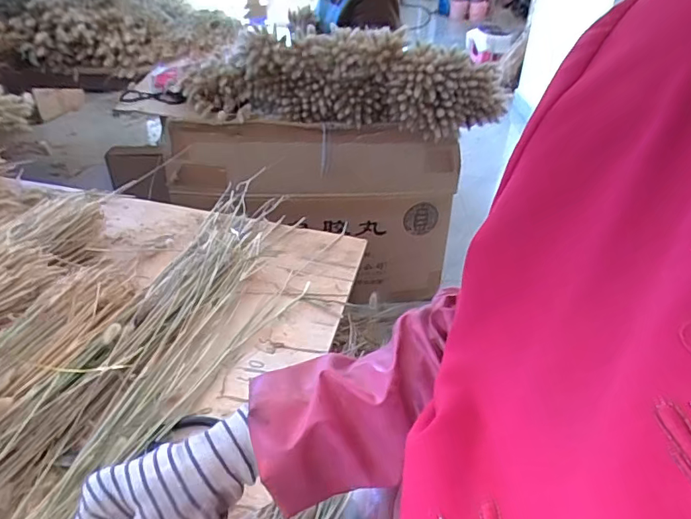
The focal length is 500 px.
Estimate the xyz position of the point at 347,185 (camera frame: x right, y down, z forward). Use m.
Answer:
(0.004, -0.183, 1.230)

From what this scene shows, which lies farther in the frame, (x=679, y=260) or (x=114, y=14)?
(x=114, y=14)

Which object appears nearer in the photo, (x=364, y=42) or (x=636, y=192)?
(x=636, y=192)

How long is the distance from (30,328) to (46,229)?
0.16 meters

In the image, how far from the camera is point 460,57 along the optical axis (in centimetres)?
104.7

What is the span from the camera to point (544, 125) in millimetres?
232

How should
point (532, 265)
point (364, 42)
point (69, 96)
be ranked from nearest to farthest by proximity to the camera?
point (532, 265) < point (364, 42) < point (69, 96)

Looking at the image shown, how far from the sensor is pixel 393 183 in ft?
4.06

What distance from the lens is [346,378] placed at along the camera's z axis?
0.36 metres

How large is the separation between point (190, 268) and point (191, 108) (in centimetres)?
57.4

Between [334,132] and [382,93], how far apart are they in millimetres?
139

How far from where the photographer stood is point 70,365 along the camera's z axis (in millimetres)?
488

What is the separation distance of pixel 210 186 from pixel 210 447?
3.217 feet

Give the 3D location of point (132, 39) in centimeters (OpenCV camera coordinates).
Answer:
(-62.2, -64.3, 146.3)

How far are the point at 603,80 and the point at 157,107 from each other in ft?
3.68

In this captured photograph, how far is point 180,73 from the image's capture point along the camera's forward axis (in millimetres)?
1173

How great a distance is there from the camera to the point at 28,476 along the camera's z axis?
1.365ft

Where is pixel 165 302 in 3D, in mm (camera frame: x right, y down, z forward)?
(-210, 51, 584)

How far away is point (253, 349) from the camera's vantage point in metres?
0.57

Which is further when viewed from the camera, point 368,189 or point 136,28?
point 136,28

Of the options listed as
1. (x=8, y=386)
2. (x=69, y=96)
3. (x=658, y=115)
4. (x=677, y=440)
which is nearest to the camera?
(x=677, y=440)

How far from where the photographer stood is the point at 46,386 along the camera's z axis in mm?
459

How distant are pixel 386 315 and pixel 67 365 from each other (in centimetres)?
98.6
